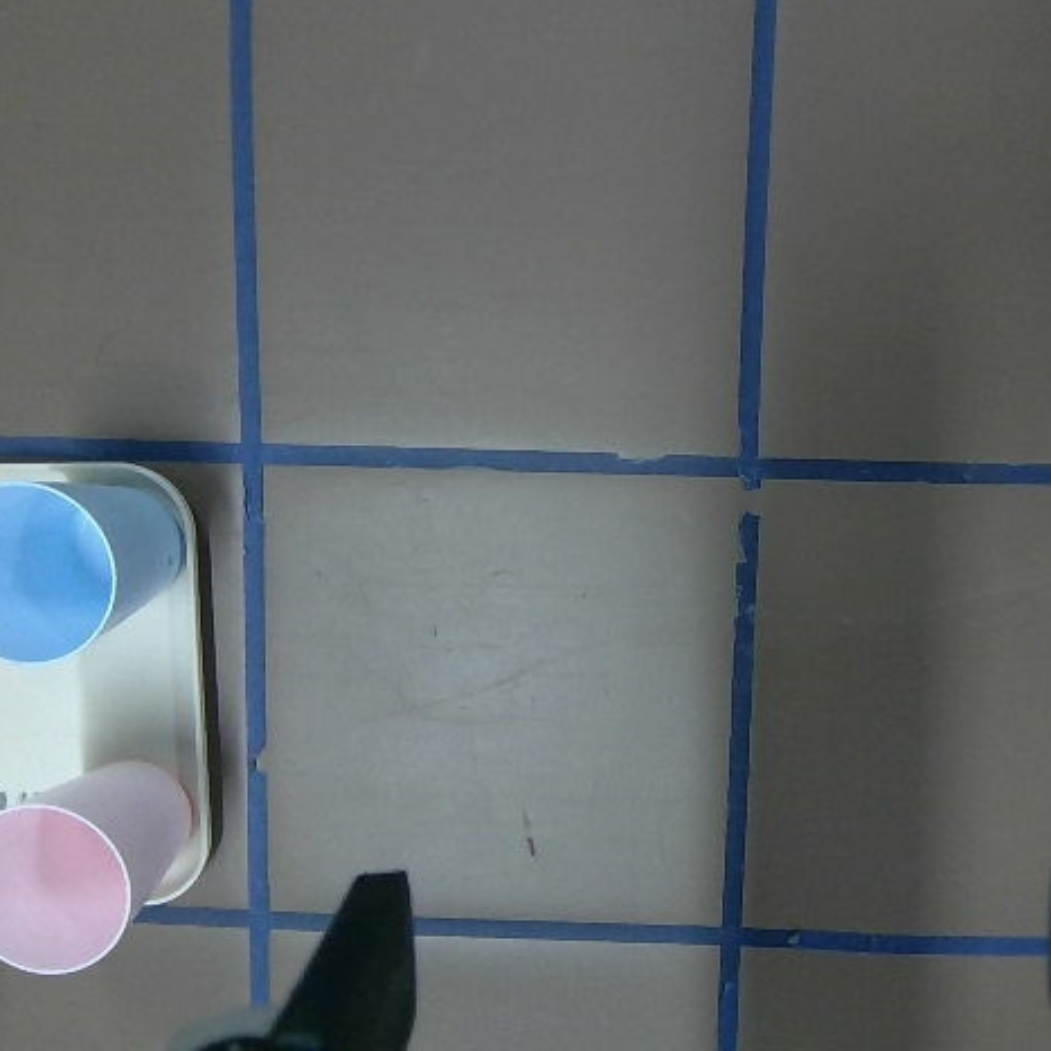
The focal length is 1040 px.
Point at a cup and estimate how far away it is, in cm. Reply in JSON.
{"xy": [57, 872], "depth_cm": 47.5}
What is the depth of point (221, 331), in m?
0.496
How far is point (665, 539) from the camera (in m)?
0.505
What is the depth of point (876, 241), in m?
0.485
